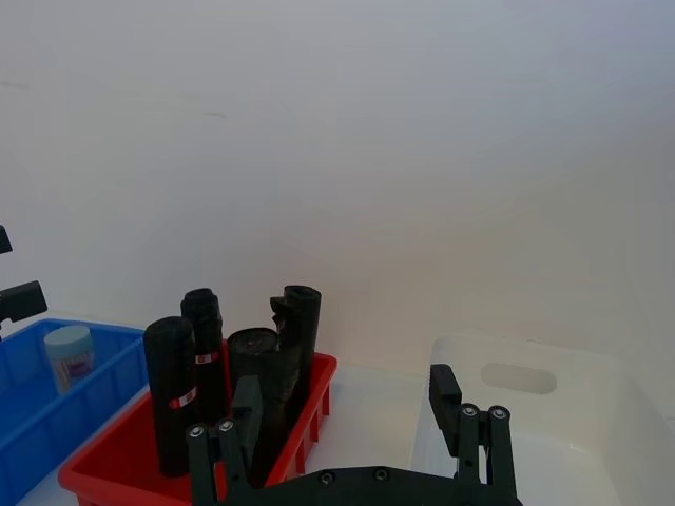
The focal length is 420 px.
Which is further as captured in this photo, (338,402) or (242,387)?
(338,402)

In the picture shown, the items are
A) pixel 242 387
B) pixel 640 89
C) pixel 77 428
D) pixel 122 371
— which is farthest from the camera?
pixel 122 371

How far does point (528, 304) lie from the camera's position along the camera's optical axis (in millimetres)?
515

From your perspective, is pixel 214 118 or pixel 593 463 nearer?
pixel 593 463

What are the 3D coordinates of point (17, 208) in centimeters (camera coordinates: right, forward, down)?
(-55.2, 71.3, -7.8)

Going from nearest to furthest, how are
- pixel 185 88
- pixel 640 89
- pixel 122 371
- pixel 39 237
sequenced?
pixel 640 89 < pixel 122 371 < pixel 185 88 < pixel 39 237

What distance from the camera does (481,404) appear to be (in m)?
0.48

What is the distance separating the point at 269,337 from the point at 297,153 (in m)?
0.27

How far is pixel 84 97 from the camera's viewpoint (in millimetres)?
613

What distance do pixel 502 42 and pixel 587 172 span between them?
16.9 cm

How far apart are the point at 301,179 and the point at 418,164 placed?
15.6 centimetres

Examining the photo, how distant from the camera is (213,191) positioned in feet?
1.97

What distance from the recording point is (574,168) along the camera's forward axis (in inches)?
17.90

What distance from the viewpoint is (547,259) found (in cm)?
49.3

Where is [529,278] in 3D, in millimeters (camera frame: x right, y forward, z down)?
(237, 505, 31)

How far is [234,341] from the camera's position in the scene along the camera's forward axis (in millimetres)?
365

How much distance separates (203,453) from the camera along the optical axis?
5.13 inches

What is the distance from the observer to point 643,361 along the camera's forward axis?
1.621 feet

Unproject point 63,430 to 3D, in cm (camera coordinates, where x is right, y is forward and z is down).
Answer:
(-28.4, 43.0, 18.6)

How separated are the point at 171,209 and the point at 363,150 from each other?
31.1cm

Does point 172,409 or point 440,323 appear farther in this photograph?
point 440,323

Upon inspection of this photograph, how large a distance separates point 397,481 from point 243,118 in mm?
525

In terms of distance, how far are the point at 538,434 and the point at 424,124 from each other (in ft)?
1.24
